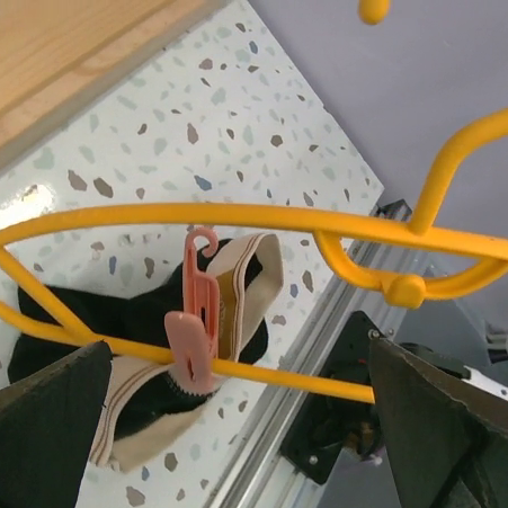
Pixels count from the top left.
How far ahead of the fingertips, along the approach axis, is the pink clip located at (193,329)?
0.6 inches

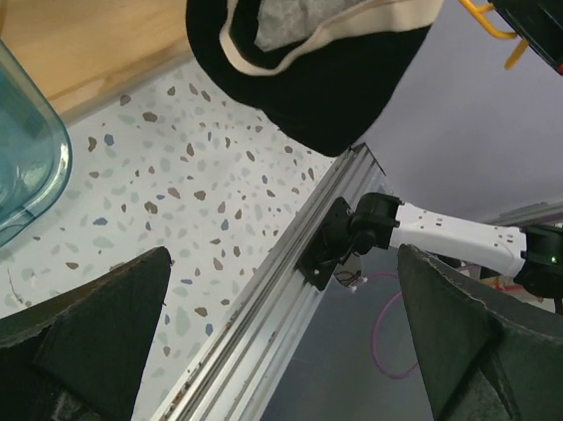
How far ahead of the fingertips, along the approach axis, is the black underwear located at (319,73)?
10.8 inches

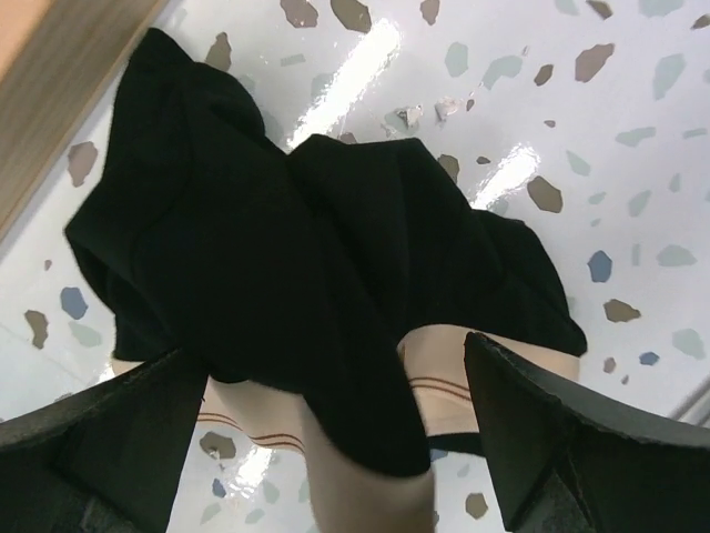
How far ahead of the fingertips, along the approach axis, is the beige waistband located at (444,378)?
0.4 inches

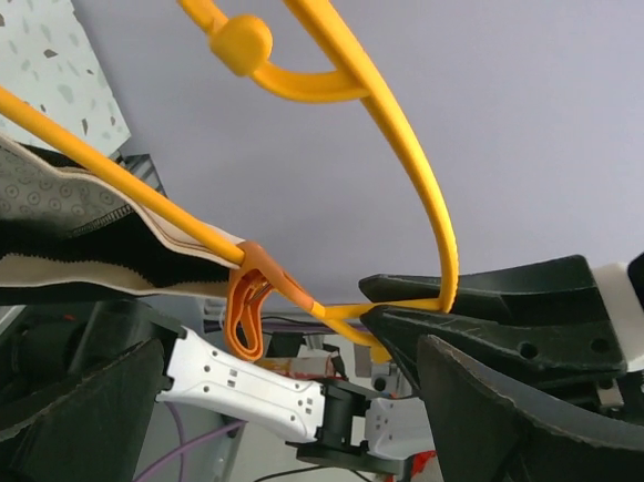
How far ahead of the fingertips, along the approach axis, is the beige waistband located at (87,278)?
1.2 inches

